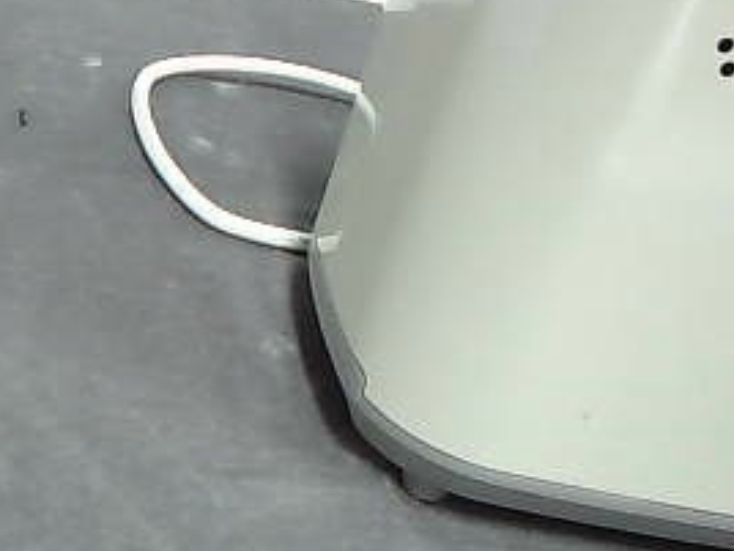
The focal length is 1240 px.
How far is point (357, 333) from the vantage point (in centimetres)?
36.6

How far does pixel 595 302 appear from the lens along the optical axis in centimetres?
32.1

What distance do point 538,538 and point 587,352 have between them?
0.068 m

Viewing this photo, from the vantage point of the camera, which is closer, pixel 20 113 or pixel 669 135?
pixel 669 135

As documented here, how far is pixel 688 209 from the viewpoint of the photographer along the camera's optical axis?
0.309 m

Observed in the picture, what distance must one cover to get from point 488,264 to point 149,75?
0.291m

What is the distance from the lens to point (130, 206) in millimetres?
468

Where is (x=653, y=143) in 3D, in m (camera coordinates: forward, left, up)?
(0.300, -0.065, 0.030)

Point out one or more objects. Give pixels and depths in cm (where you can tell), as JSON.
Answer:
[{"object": "toaster", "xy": [713, 217], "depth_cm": 31.1}, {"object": "white power cord", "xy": [179, 185]}]

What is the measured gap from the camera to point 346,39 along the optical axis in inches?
28.21

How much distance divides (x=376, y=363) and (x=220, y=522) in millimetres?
64

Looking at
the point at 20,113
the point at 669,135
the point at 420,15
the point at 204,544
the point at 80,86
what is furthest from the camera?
the point at 80,86

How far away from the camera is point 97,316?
0.397 meters

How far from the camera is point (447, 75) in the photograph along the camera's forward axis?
0.328m

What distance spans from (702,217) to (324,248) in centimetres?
14.3

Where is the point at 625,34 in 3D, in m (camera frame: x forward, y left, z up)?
(0.290, -0.056, 0.053)

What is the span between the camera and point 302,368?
15.99 inches

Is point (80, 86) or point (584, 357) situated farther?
point (80, 86)
